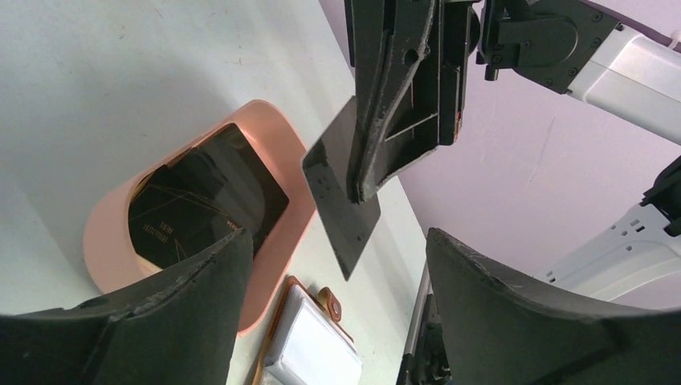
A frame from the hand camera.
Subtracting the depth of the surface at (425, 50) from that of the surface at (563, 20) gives 3.8 centimeters.
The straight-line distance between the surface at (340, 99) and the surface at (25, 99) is 43.5 centimeters.
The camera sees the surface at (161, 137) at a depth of 23.0 centimeters.
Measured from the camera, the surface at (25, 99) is 16.8 centimeters away.
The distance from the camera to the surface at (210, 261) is 10.3 centimeters.
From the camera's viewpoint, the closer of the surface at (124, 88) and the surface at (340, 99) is the surface at (124, 88).
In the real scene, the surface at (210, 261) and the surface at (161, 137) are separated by 16.2 centimeters, point to point.
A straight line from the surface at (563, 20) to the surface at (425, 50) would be 11.7 centimeters long.
